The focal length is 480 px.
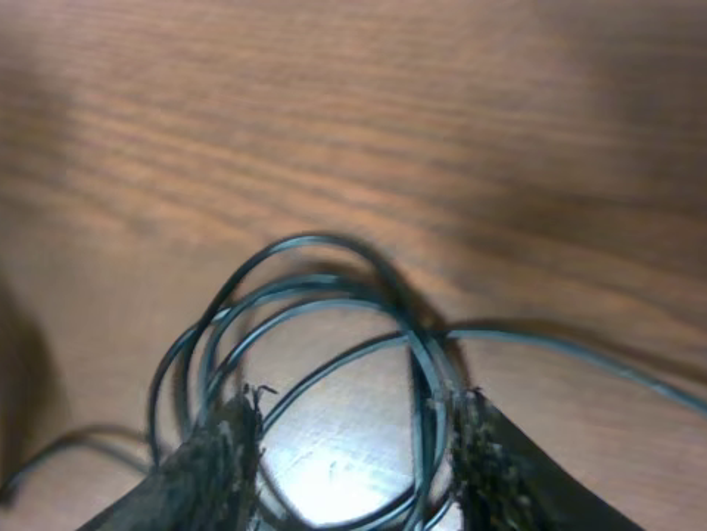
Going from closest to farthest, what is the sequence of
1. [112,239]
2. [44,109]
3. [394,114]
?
1. [394,114]
2. [112,239]
3. [44,109]

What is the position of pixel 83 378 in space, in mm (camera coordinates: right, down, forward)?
(-140, 58, 244)

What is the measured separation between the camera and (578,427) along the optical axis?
19.4cm

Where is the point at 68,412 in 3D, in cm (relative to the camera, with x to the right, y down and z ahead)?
(-14.7, 7.6, 24.2)

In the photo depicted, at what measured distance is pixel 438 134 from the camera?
0.23m

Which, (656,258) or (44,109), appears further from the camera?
(44,109)

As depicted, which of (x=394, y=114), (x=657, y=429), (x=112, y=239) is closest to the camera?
(x=657, y=429)

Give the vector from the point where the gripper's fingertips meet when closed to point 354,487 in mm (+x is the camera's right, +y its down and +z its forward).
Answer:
(2, 62, 113)

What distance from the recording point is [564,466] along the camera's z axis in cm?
19.3

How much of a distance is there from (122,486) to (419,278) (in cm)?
17.5

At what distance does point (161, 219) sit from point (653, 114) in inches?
9.38

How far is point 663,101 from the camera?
0.21m

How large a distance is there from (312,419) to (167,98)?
188 millimetres

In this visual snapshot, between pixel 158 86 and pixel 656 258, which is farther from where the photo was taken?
pixel 158 86

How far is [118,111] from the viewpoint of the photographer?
0.872 ft

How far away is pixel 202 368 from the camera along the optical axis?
0.23m

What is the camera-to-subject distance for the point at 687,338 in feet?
0.63

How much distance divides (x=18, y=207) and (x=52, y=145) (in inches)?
1.60

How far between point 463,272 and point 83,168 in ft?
0.71

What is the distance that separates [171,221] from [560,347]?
19.6 cm

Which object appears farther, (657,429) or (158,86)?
(158,86)

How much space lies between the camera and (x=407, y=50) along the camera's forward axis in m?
0.24

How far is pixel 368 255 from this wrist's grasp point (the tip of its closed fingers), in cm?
13.4

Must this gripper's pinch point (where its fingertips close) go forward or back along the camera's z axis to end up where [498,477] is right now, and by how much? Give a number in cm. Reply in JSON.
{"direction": "back", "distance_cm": 2.1}

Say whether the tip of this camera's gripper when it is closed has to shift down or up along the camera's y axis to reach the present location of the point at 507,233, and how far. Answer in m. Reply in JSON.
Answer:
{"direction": "up", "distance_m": 0.048}

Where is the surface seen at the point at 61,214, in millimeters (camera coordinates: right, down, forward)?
(-164, -29, 263)

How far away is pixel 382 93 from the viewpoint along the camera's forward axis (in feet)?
0.77
